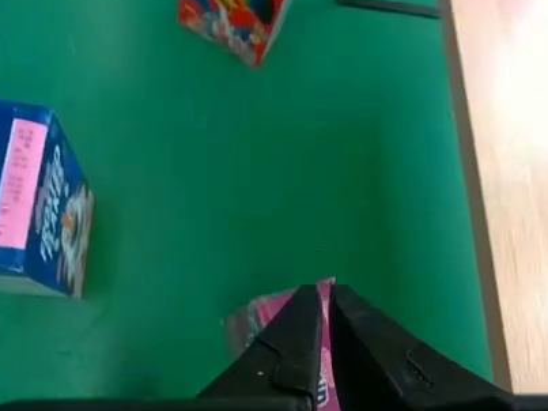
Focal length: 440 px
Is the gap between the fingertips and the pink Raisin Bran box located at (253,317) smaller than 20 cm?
Yep.
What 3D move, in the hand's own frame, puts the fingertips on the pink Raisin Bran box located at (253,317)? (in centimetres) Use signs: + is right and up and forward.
-2.8, -5.3, +8.2
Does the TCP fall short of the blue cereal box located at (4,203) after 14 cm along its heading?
Nope.
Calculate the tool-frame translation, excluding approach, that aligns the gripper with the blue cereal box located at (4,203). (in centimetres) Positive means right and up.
-12.4, +0.6
